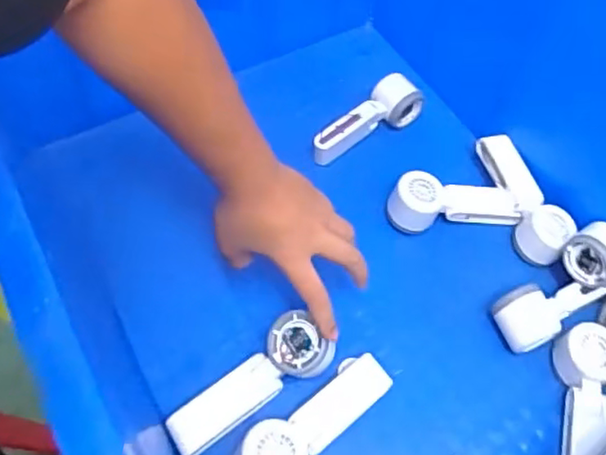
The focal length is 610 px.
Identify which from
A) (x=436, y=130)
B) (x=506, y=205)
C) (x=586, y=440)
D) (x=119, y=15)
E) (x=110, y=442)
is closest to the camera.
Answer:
(x=110, y=442)

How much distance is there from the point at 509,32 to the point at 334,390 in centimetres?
47.2

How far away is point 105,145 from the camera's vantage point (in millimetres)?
736

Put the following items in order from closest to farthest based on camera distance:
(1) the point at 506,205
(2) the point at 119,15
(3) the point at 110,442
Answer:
(3) the point at 110,442, (2) the point at 119,15, (1) the point at 506,205

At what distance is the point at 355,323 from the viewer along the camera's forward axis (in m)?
0.68

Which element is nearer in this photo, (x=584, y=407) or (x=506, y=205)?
(x=584, y=407)

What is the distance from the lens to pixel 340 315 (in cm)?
68.7

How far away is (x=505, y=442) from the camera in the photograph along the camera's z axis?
628mm

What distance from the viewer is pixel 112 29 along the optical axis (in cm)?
37.0

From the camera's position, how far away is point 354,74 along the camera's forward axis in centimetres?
86.5

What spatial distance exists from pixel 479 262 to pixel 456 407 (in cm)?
16.5

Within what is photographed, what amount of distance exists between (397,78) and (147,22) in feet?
1.50

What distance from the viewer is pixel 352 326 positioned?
0.68 m

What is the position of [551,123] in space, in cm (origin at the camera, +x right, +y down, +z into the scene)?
(32.1, -13.3, 74.5)

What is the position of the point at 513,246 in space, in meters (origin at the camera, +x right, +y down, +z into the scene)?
(0.252, 0.021, 0.714)

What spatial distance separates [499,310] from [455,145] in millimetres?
237

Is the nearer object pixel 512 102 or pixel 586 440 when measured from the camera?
pixel 586 440

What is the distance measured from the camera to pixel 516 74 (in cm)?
75.8

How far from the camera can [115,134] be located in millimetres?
738

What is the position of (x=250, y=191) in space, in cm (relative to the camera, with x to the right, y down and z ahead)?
(-4.3, -3.3, 52.6)

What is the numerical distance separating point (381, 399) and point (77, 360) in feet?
1.34

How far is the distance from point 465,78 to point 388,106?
15.1 centimetres

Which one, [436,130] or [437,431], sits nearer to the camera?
[437,431]
